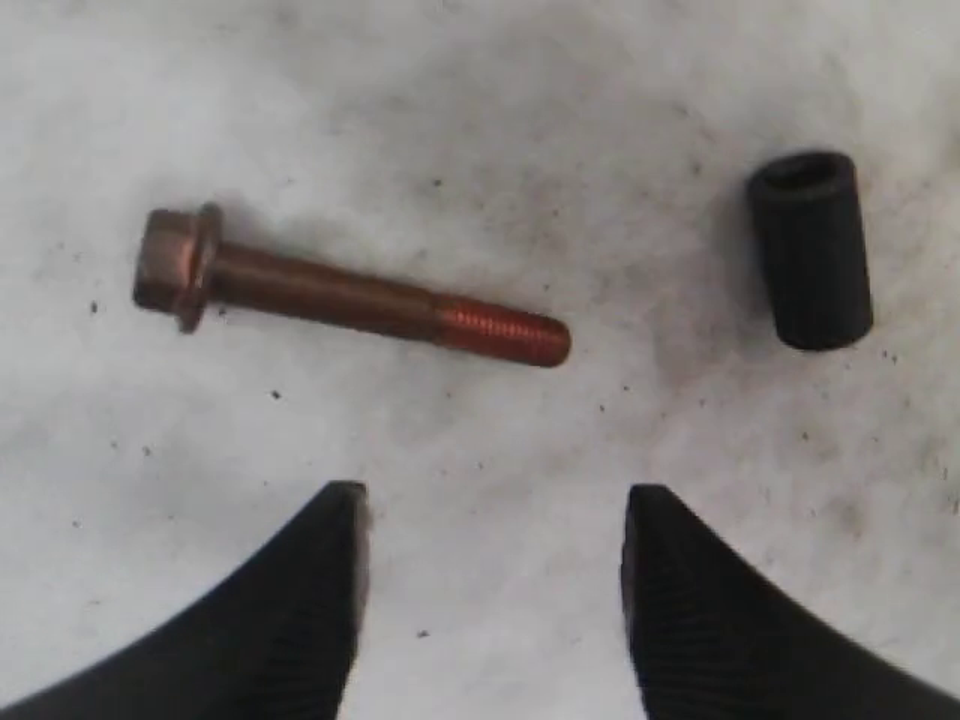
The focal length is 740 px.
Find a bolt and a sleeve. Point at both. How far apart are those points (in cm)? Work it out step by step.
Bolt: pixel (345, 293), depth: about 12.2 cm
Sleeve: pixel (812, 249), depth: about 13.5 cm
Offset in the image plane: about 8.3 cm
Depth offset = 13.5 - 12.2 = 1.3 cm
Straight-line distance = sqrt(offset in the image plane^2 + depth offset^2) = sqrt(8.3^2 + 1.3^2) = 8.4 cm
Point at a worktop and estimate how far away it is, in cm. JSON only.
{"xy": [452, 92], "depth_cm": 12.0}
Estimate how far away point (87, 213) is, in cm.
11.3
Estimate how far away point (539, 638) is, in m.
0.18
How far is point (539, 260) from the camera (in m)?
0.14
